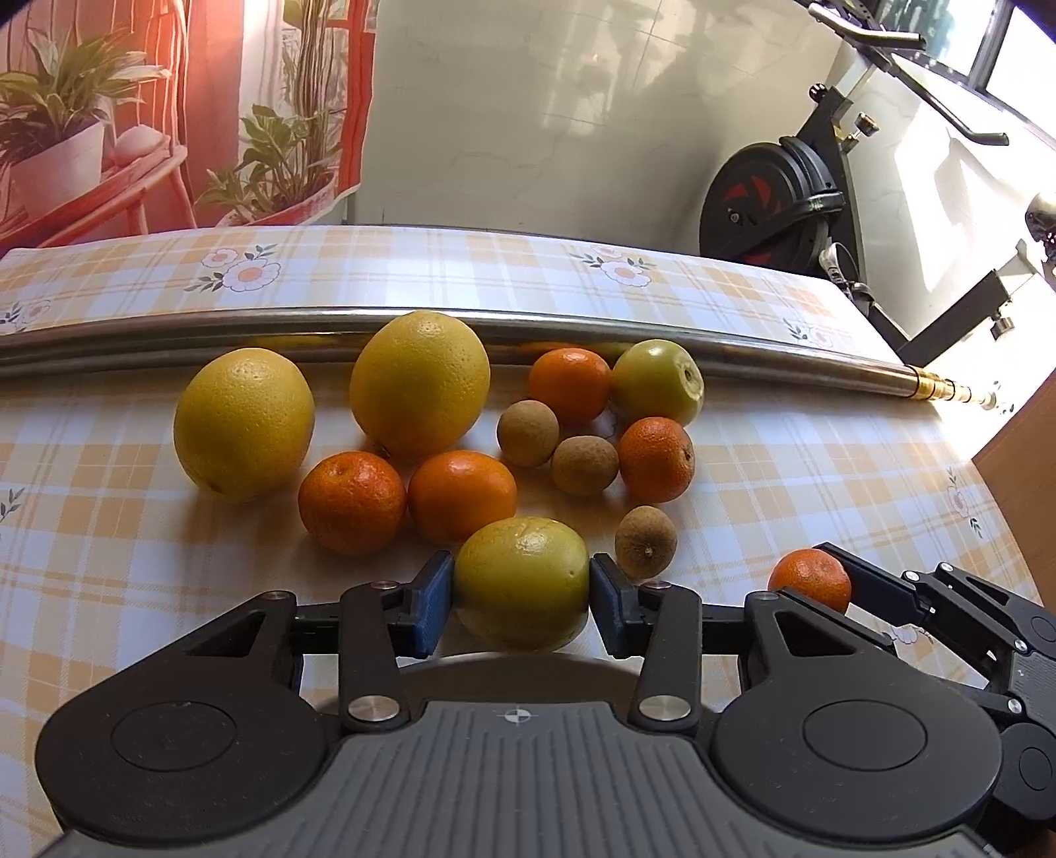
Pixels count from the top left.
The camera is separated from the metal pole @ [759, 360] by 28 cm.
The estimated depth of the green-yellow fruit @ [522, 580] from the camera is 13 cm.
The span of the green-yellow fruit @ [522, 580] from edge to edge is 4 cm.
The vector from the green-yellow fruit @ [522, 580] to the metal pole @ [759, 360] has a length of 23 cm.
